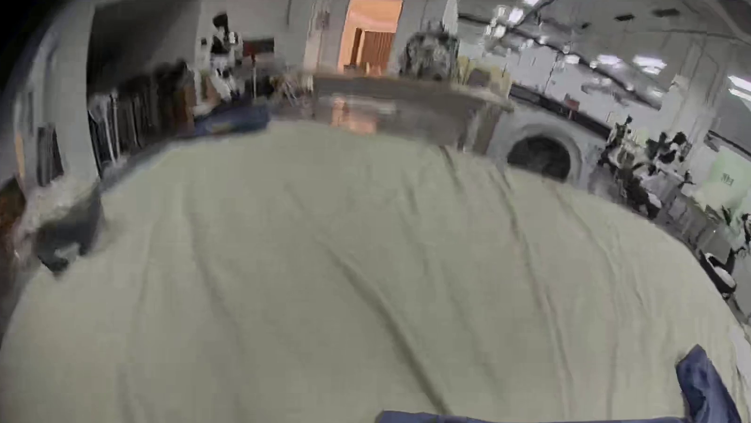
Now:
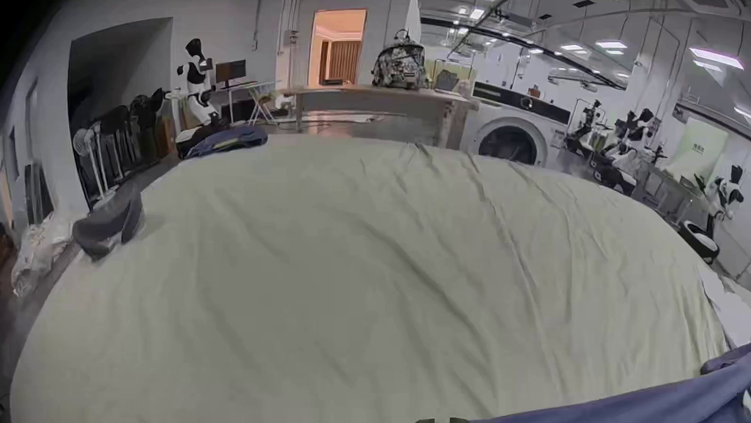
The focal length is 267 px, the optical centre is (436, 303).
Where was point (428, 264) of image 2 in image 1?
[433, 357]
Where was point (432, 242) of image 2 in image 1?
[443, 314]
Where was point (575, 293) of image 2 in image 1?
[619, 394]
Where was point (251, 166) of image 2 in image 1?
[233, 161]
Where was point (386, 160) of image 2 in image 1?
[398, 165]
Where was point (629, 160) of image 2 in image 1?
[657, 181]
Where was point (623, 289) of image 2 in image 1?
[667, 378]
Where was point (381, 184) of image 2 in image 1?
[385, 203]
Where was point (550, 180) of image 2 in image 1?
[590, 208]
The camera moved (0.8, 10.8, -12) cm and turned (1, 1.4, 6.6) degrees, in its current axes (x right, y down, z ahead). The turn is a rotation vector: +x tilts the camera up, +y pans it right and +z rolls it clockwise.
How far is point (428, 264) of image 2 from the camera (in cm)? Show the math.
Match in image 1: (433, 357)
Lens distortion: small
Corrected for the turn = (433, 357) rotated by (-1, -1.4, -6.6) degrees = (433, 362)
Parallax in y = 362 - 264 = 98 px
Pixels from centre = 362 - 303 = 59 px
Depth = (focal length * move down - pixels from centre * move ahead) / parallax = (267 * 10.8 - 59 * (-12)) / 98 = (2883.6 - (-708)) / 98 = 3591.6 / 98 = 36.6 cm
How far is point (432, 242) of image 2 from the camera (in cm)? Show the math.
Match in image 1: (443, 314)
Lens distortion: small
Corrected for the turn = (443, 314) rotated by (-1, -1.4, -6.6) degrees = (438, 318)
Parallax in y = 318 - 242 = 76 px
Pixels from centre = 318 - 303 = 15 px
Depth = (focal length * move down - pixels from centre * move ahead) / parallax = (267 * 10.8 - 15 * (-12)) / 76 = (2883.6 - (-180)) / 76 = 3063.6 / 76 = 40.3 cm
